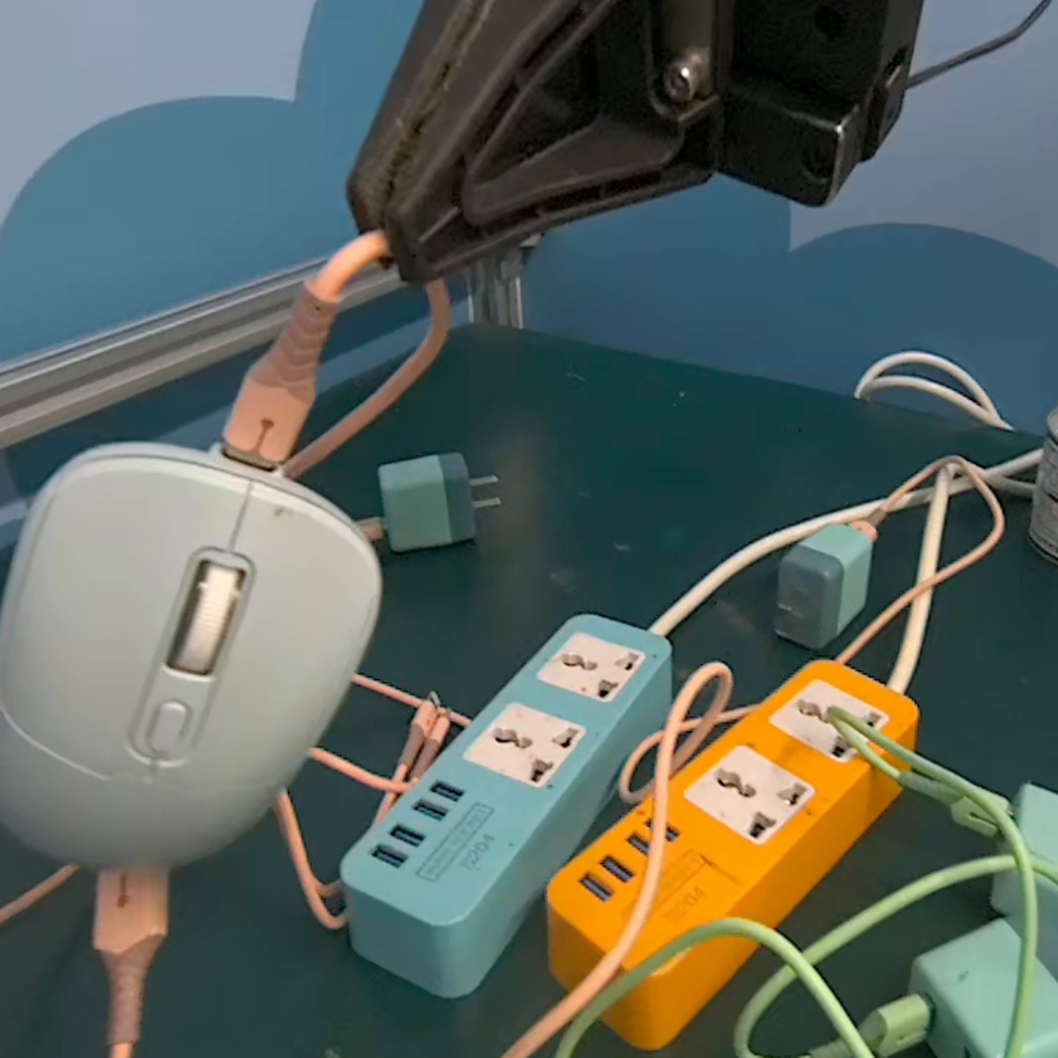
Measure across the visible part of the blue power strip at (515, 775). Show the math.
Actual span ≈ 14.6 cm
Endpoints: (382, 967), (621, 624)
Span in the image = √((621 - 382)² + (967 - 624)²) = 418 px
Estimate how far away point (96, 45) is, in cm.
53.6
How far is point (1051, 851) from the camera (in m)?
0.31
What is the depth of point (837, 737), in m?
0.35
